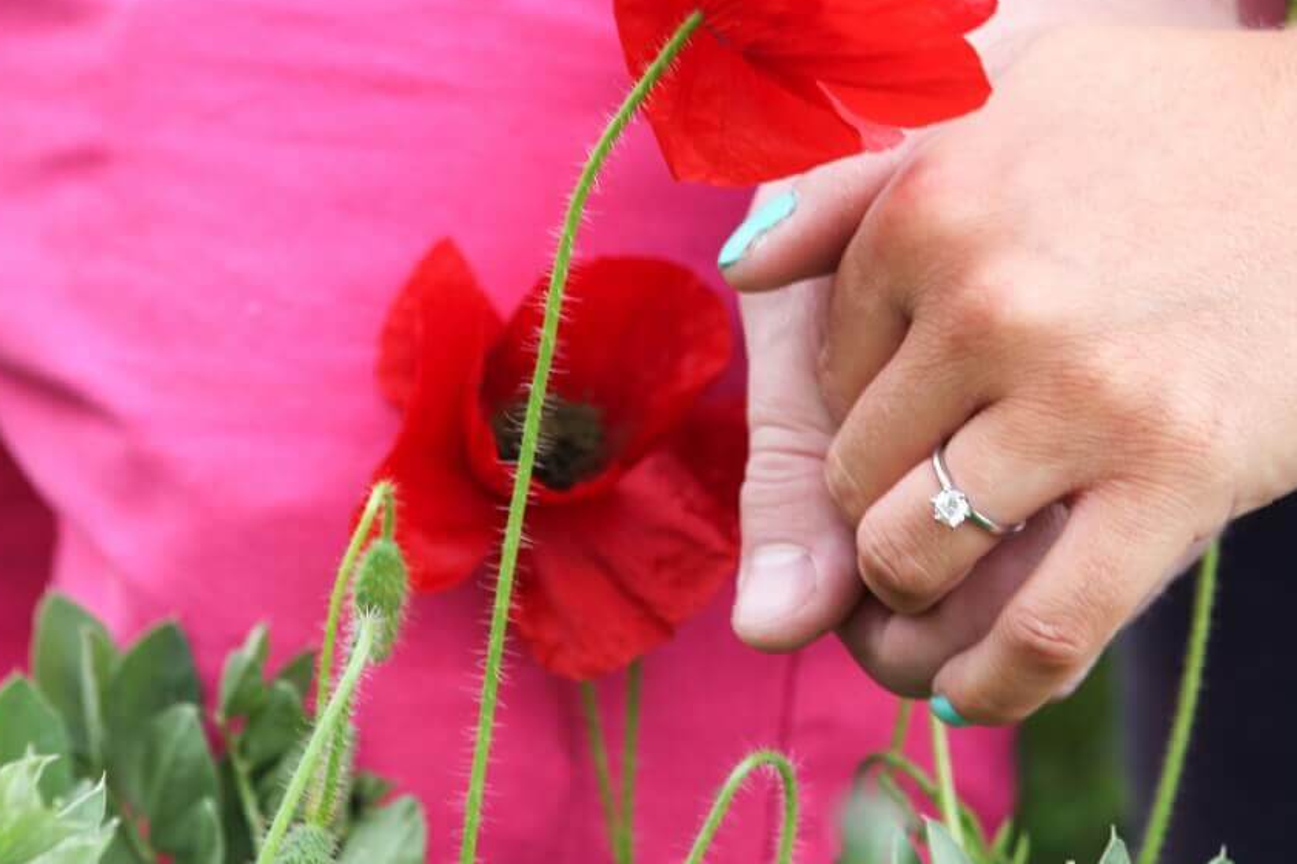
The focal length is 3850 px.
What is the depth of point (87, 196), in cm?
68.7
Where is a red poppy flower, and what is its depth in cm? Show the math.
Location: (596, 452)
Edges: (444, 242), (669, 635)
Size in pixels = √((669 - 444)² + (635 - 242)²) = 453 px
Physical size ≈ 7.8 cm
Depth = focal length × physical size / size in pixels = 3850 × 7.8 / 453 = 66.3 cm
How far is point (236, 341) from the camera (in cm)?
68.0
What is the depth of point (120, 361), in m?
0.68
